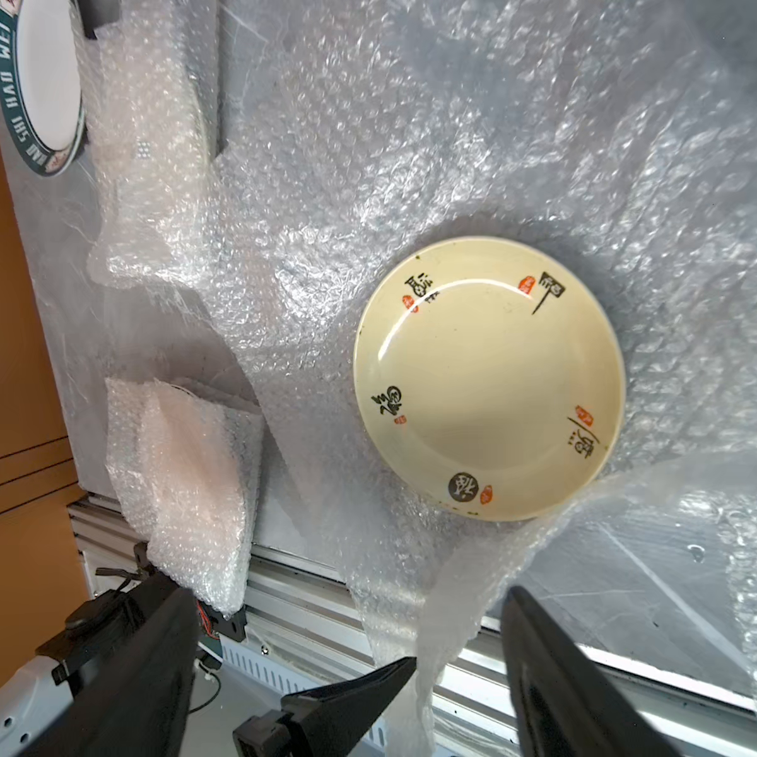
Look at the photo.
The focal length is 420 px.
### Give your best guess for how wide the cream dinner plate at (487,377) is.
15.5 cm

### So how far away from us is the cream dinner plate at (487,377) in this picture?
25.6 cm

